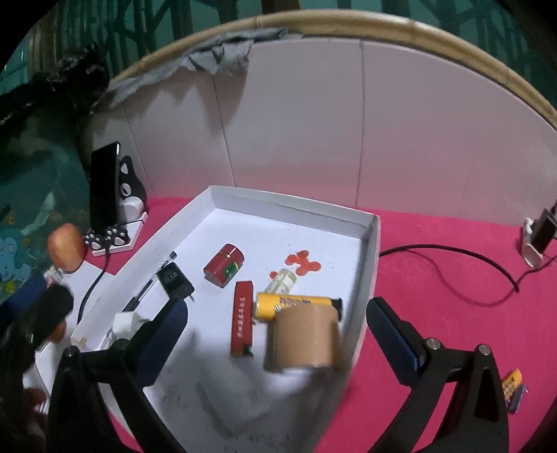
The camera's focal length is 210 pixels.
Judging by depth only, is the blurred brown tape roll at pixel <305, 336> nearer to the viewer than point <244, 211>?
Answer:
yes
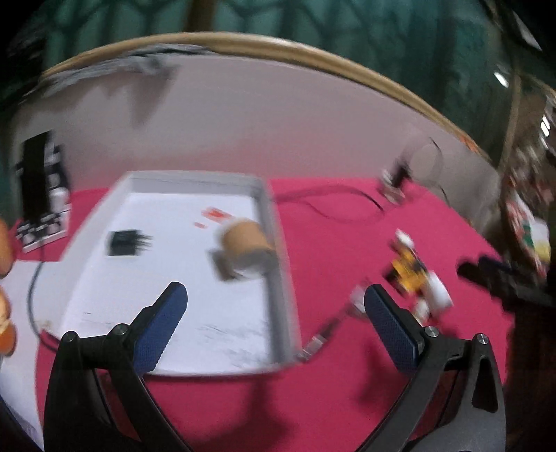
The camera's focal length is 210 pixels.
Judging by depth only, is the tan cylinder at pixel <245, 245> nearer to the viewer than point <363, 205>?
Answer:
yes
